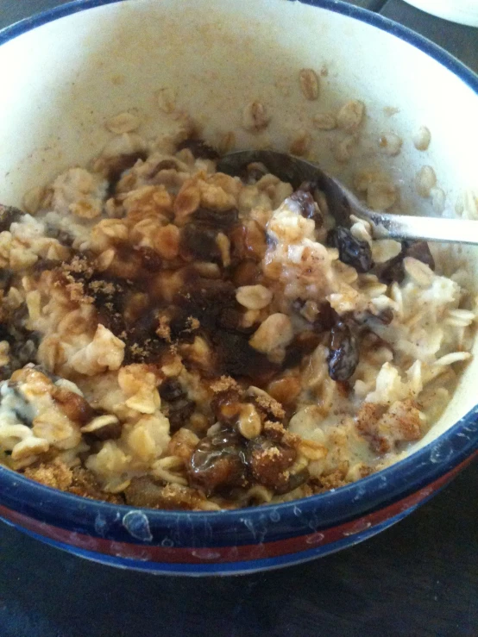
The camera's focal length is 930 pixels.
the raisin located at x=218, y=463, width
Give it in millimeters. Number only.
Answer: 15
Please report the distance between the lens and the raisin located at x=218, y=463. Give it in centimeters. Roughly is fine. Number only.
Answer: 23
